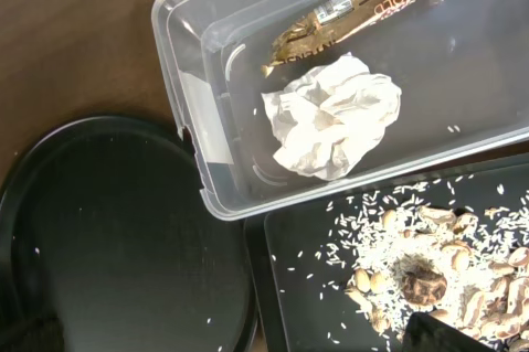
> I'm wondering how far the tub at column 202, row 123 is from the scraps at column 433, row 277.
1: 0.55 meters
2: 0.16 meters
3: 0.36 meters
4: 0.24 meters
4: 0.24 meters
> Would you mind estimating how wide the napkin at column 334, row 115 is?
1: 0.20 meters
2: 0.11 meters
2: 0.11 meters
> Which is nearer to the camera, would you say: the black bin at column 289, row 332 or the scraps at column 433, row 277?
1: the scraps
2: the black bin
1: the scraps
